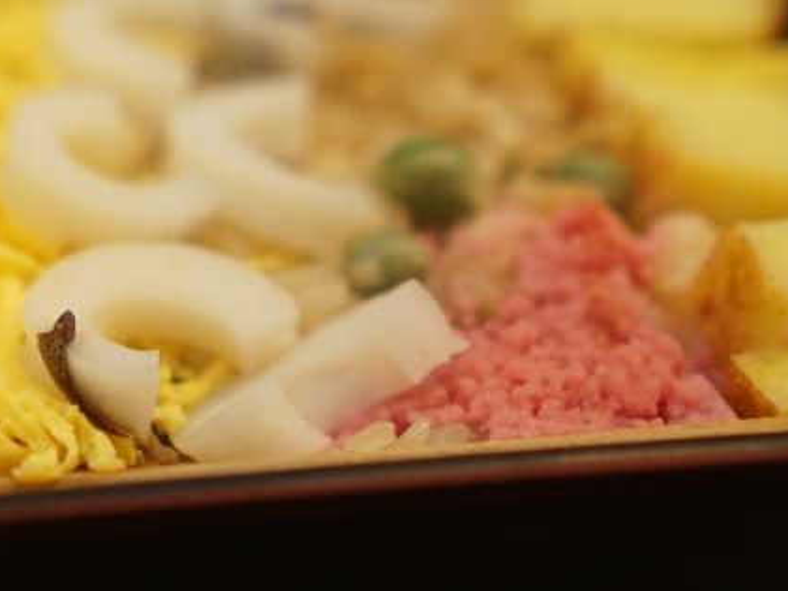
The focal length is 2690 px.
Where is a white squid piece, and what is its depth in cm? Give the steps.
Position in the image: (323, 378)
Edge pixels: (188, 453), (443, 314)
Apparent size = √((443 − 188)² + (453 − 314)²) = 290 px
Actual size ≈ 3.2 cm
Depth = focal length × actual size ÷ apparent size = 2690 × 3.2 ÷ 290 = 29.7 cm
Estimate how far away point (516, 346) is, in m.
0.303
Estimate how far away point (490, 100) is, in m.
0.349
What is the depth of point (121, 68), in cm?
34.6
